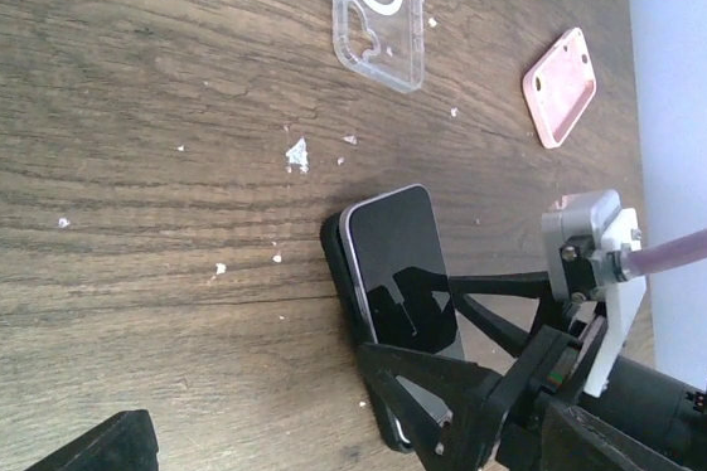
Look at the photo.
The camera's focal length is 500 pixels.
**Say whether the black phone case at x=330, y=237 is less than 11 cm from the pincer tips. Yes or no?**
No.

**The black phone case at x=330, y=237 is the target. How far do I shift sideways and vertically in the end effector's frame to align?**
Left by 0.9 cm, down by 3.1 cm.

